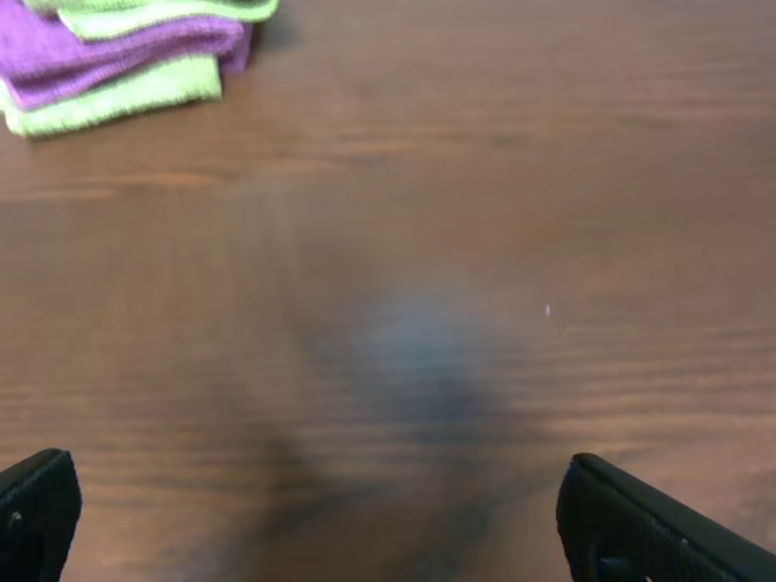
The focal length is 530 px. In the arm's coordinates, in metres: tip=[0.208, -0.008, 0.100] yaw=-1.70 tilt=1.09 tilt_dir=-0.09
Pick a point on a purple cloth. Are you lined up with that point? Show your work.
Purple cloth: pixel (47, 63)
Spot straight below the gripper: (334, 572)
Offset right in the image ≈ -0.163 m
Offset up in the image ≈ 0.263 m
Image right, in the arm's axes = (cos(yaw), sin(yaw)) = (cos(-1.70), sin(-1.70)) = (-0.129, -0.992)
Image up, in the arm's axes = (-sin(yaw), cos(yaw)) = (0.992, -0.129)
Move = offset right × image right + offset up × image up = -0.163 × (-0.129, -0.992) + 0.263 × (0.992, -0.129) = (0.282, 0.128) m
Target = tip + move = (0.208, -0.008) + (0.282, 0.128) = (0.490, 0.120) m
Length of the move = √(0.282² + 0.128²) = 0.310 m
Lined up (within 0.02 m)? 0.310 ≥ 0.02, so no
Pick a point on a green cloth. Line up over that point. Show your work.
Green cloth: pixel (177, 81)
Spot straight below the gripper: (334, 572)
Offset right in the image ≈ -0.095 m
Offset up in the image ≈ 0.278 m
Image right, in the arm's axes = (cos(yaw), sin(yaw)) = (cos(-1.70), sin(-1.70)) = (-0.129, -0.992)
Image up, in the arm's axes = (-sin(yaw), cos(yaw)) = (0.992, -0.129)
Move = offset right × image right + offset up × image up = -0.095 × (-0.129, -0.992) + 0.278 × (0.992, -0.129) = (0.288, 0.058) m
Target = tip + move = (0.208, -0.008) + (0.288, 0.058) = (0.496, 0.050) m
Length of the move = √(0.288² + 0.058²) = 0.294 m
Lined up to begin with (within 0.02 m)? 0.294 ≥ 0.02, so no
